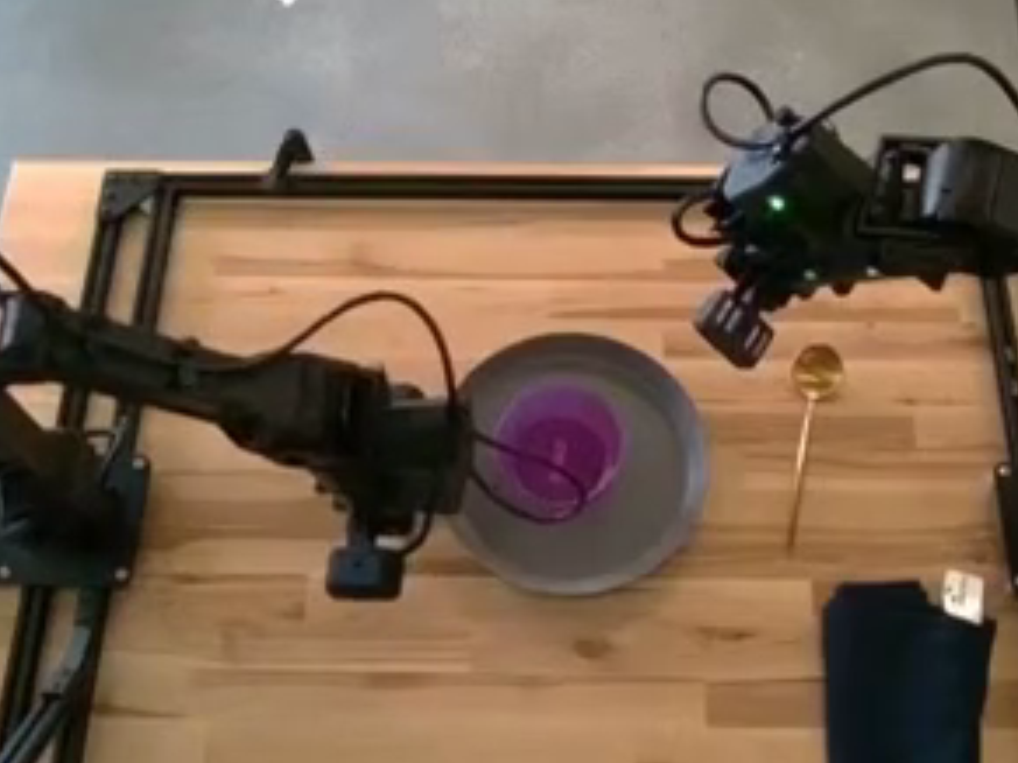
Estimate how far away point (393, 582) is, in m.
0.90
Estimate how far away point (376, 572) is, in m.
0.90
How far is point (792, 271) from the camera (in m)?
0.78
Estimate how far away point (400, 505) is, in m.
0.91
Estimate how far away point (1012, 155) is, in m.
0.66
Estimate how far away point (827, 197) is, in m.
0.68
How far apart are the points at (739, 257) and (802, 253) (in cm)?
7.3
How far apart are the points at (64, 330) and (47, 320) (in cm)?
1.2
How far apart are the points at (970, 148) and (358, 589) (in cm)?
56.0
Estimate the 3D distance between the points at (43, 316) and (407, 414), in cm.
25.7
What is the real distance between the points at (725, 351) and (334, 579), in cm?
36.7
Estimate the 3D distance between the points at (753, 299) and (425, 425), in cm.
25.5
